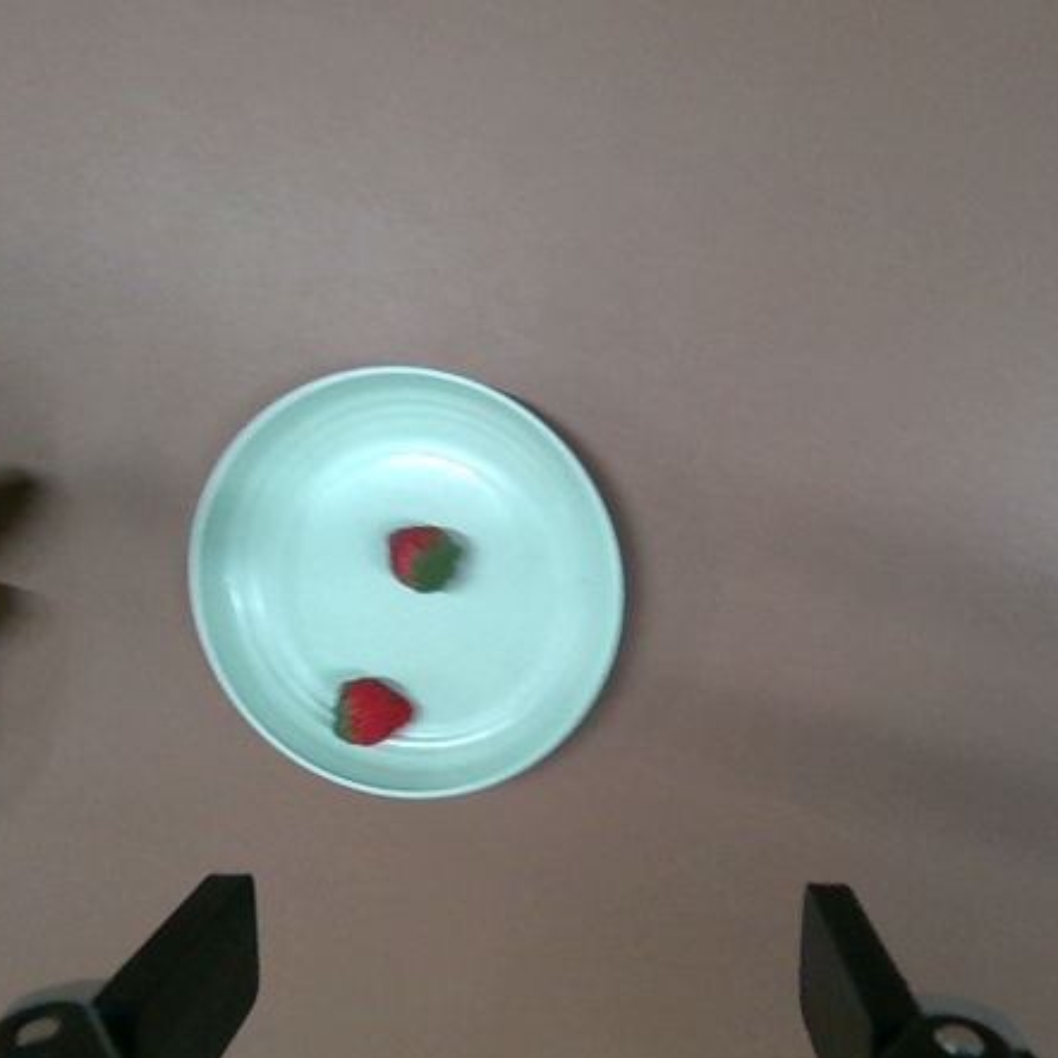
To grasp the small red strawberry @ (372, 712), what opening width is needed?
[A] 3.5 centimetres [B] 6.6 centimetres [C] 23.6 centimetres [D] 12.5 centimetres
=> A
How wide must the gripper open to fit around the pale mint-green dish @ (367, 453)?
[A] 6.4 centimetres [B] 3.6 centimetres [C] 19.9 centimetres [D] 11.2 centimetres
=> C
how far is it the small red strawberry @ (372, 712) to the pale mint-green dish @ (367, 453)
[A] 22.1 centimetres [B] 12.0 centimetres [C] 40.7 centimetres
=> B
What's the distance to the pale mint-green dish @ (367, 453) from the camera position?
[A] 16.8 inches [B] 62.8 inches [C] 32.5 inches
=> A
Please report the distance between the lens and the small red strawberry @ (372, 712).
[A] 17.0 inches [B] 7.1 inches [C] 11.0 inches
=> A
